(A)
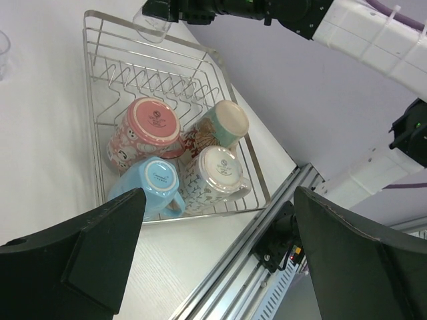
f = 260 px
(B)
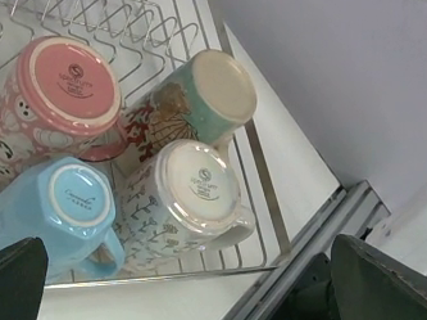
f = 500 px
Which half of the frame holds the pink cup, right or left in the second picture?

left

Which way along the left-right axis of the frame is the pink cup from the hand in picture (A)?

left

